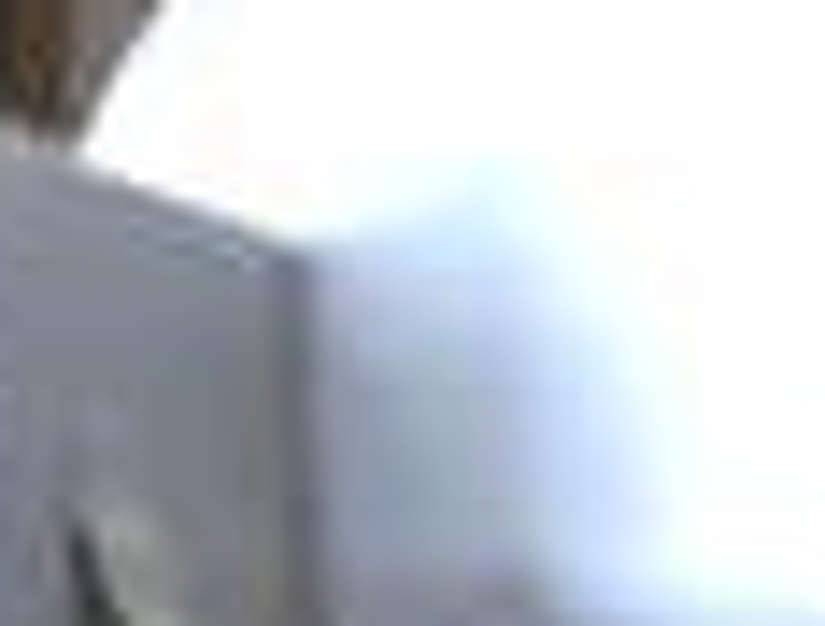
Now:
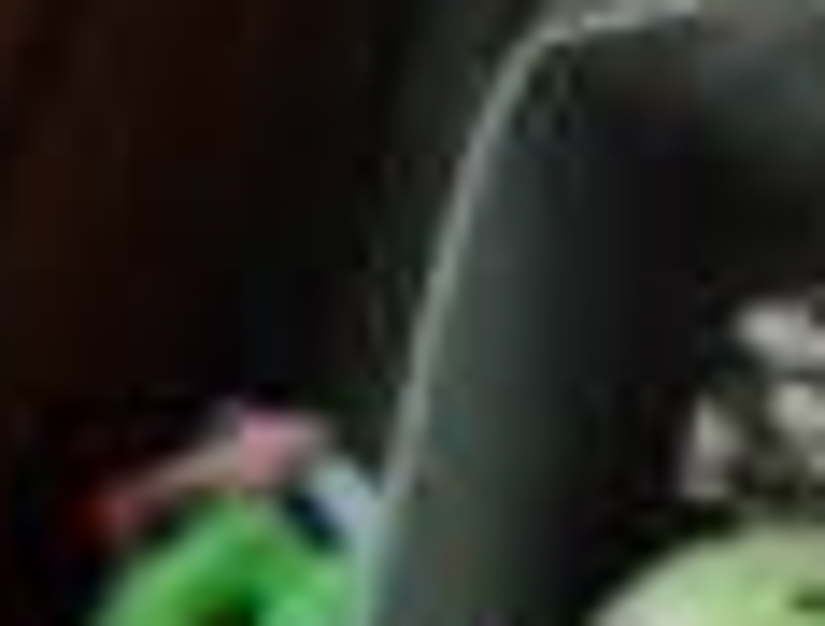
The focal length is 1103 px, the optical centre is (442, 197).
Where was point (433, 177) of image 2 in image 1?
hidden
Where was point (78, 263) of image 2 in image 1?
out of view
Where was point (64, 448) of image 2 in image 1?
out of view
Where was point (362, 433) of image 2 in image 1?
out of view
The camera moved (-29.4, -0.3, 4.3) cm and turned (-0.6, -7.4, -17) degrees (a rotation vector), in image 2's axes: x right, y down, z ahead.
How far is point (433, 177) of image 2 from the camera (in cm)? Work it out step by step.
In image 1: hidden, so can't triangulate
Depth ≈ 108.6 cm
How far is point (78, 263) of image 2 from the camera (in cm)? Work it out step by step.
In image 1: out of view, so can't triangulate
Depth ≈ 104.0 cm
